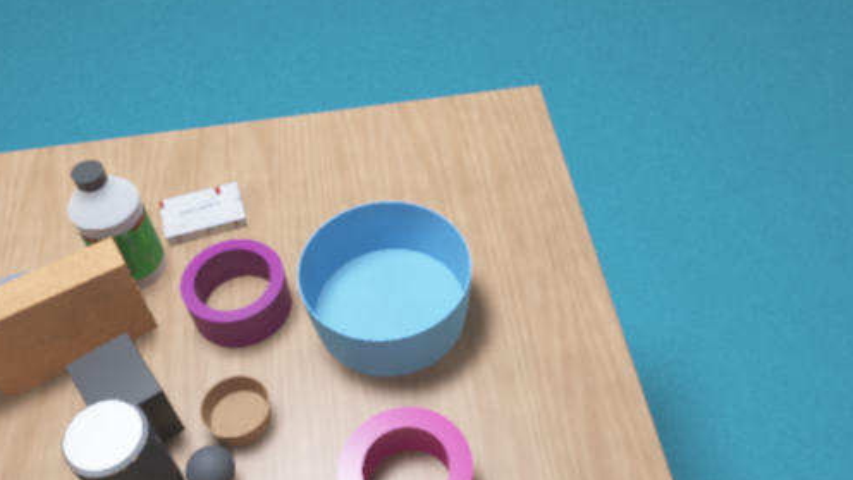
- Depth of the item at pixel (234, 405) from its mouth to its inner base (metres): 0.023
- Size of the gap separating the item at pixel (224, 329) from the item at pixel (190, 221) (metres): 0.052
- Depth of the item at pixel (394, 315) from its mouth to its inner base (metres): 0.072
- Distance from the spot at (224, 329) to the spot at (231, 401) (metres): 0.070
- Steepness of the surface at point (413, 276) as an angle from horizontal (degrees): 0
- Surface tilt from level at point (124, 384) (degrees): 0
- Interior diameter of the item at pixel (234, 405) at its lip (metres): 0.061
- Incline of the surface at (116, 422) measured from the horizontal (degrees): 0
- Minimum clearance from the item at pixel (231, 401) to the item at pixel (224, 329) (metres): 0.047
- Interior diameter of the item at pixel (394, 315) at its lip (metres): 0.165
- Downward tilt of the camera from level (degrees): 51
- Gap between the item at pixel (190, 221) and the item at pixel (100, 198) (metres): 0.006
